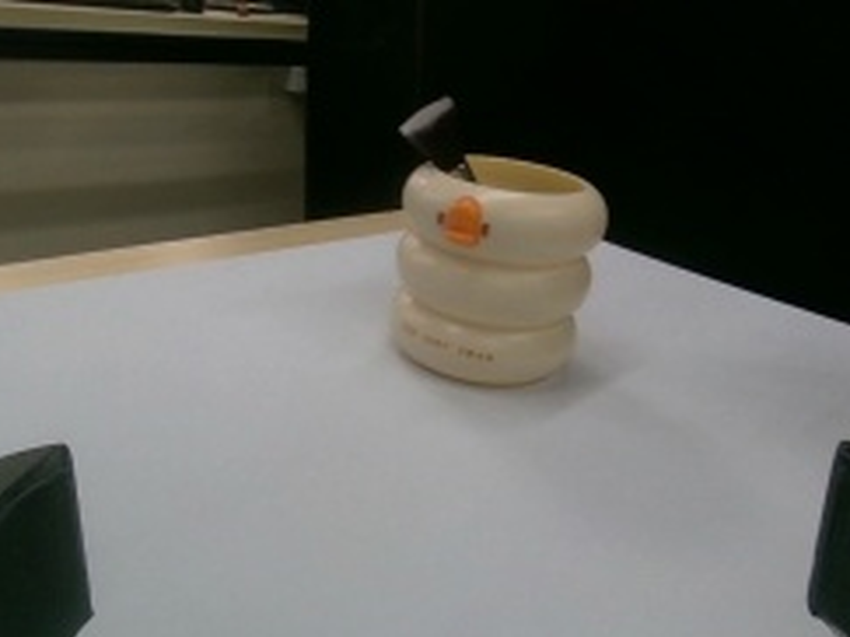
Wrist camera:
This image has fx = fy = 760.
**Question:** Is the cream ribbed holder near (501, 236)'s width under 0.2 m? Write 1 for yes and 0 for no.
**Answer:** 1

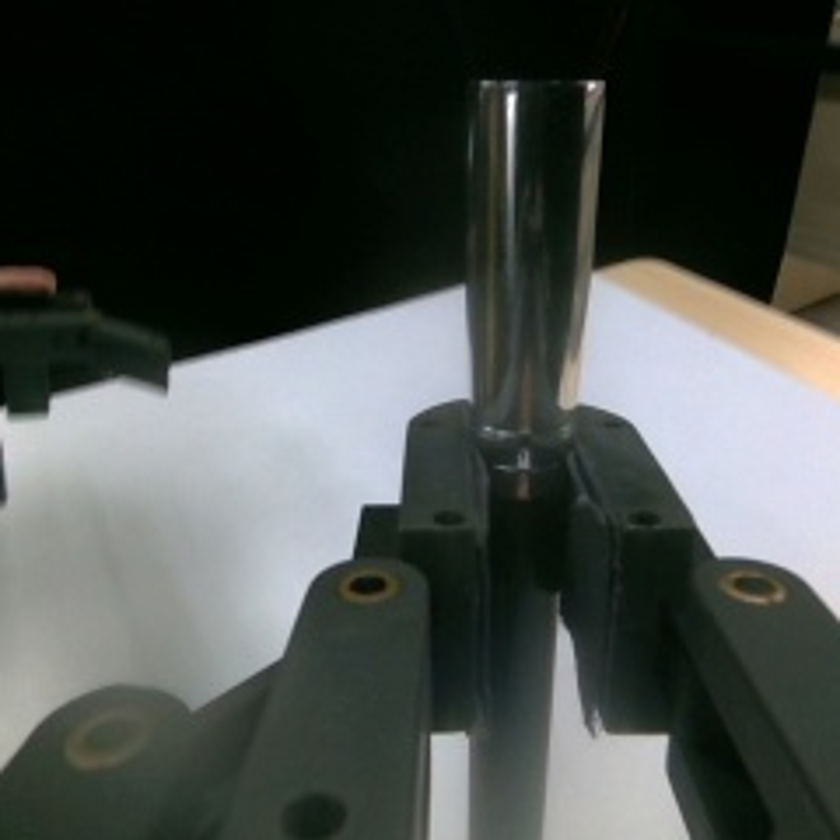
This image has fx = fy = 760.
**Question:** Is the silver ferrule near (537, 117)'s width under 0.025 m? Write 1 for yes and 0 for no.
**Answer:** 1

